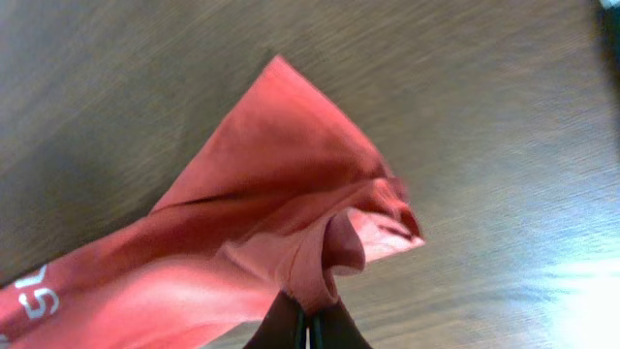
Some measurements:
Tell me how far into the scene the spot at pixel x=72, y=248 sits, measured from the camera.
0.318 m.
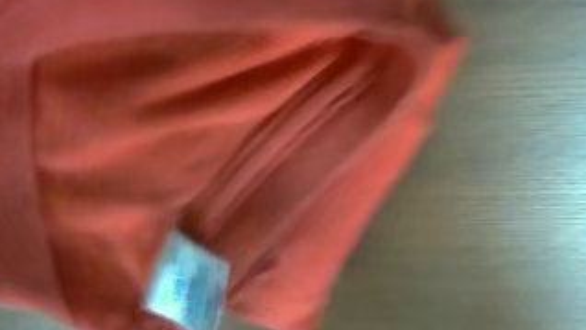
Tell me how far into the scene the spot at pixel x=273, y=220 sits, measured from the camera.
0.184 m.
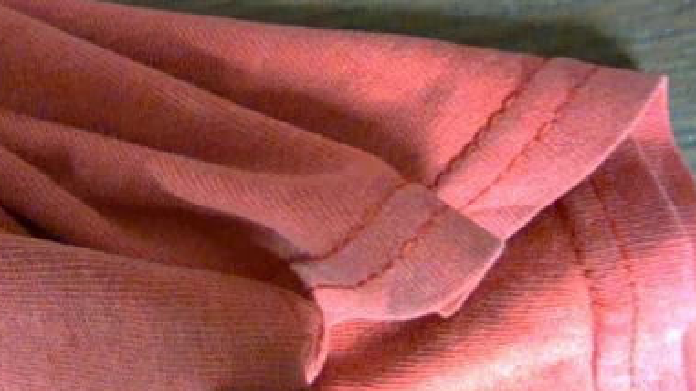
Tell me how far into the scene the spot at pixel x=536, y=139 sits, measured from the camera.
0.093 m.
